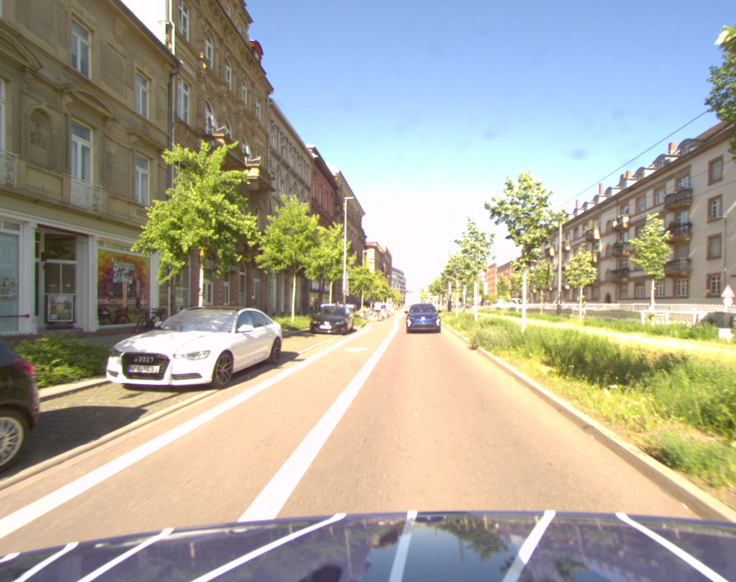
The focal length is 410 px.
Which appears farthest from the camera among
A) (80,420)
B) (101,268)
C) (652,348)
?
(101,268)

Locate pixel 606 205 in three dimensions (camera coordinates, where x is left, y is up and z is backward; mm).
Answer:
(-31541, 11224, -50834)

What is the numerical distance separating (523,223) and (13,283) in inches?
591

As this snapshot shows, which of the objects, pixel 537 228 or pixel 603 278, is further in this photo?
pixel 603 278

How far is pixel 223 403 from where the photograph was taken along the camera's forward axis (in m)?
7.22

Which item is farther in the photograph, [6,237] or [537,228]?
[6,237]

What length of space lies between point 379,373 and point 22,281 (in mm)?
11046

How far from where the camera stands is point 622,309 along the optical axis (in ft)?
83.6

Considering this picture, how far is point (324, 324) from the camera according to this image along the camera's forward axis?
65.7ft

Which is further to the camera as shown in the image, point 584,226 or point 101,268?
point 584,226

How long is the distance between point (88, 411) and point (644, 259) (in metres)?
24.4

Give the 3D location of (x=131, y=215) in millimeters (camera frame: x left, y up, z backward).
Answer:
(9090, 2902, -17253)

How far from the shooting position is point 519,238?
42.9 ft

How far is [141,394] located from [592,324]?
83.0ft

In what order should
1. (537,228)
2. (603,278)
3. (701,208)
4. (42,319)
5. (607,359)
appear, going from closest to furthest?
(607,359)
(537,228)
(42,319)
(701,208)
(603,278)

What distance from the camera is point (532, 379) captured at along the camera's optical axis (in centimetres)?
784

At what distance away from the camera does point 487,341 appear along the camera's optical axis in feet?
39.9

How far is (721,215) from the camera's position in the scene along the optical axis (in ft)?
99.6

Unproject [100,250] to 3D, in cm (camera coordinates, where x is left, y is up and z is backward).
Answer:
(956, 141, -1608)

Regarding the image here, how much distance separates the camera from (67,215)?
14425 millimetres

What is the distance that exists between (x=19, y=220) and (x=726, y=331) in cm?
2412

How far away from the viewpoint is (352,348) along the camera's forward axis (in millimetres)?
15053

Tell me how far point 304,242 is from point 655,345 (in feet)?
55.3
